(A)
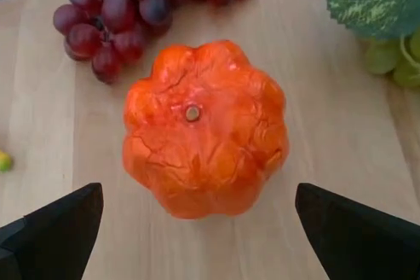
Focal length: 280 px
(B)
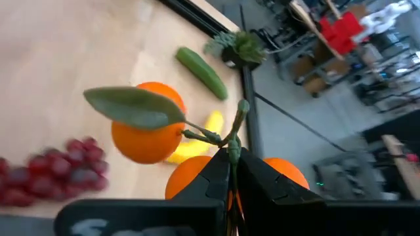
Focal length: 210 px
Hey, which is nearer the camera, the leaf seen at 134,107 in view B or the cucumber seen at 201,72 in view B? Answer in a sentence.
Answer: It looks like the leaf is nearer.
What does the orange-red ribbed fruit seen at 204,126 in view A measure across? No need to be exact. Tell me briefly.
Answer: 67mm or so.
